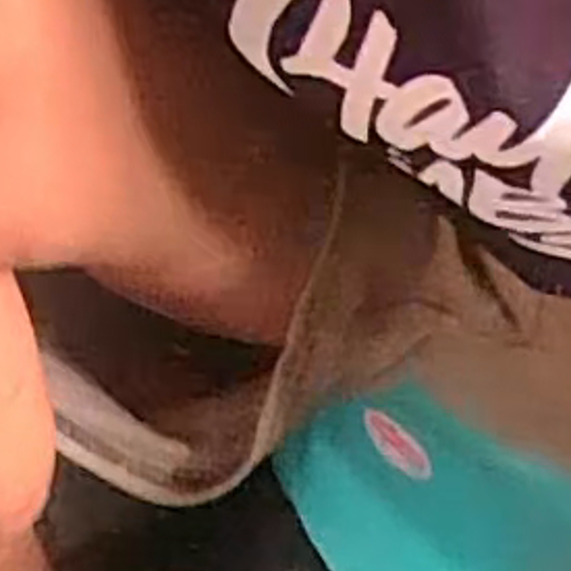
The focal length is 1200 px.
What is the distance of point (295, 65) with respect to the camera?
0.903ft

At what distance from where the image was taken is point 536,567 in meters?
0.625

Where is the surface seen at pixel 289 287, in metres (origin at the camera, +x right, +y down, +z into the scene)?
(0.001, 0.001, 0.417)

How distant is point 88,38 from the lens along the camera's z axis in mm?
257

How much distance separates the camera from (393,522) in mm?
656

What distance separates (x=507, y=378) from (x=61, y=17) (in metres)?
0.295

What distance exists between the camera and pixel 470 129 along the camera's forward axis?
25.4 centimetres

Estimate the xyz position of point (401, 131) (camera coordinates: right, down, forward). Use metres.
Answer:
(0.026, -0.034, 0.273)

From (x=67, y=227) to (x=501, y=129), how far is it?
0.110m

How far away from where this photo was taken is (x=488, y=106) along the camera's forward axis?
24.3cm

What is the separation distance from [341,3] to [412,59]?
0.76 inches

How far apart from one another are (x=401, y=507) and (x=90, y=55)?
44.1cm

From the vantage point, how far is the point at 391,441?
1.999ft

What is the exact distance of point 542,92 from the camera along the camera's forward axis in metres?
0.237

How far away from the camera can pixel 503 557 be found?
63.2 cm

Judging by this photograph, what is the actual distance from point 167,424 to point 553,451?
15.9 centimetres

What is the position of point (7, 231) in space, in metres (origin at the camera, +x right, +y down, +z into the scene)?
(-0.065, -0.012, 0.283)

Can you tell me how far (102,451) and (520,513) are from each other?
26.2 centimetres
